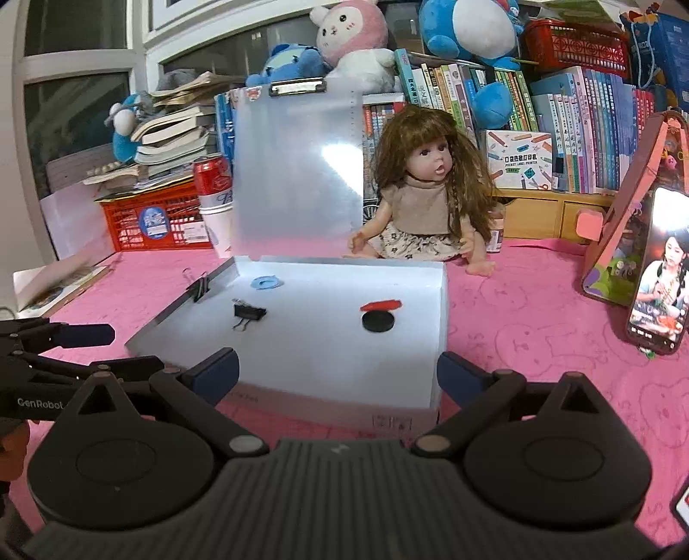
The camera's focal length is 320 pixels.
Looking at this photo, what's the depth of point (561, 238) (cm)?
44.8 centimeters.
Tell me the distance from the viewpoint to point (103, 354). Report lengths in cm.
30.7 centimeters.
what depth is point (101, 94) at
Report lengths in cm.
59.3 centimeters.
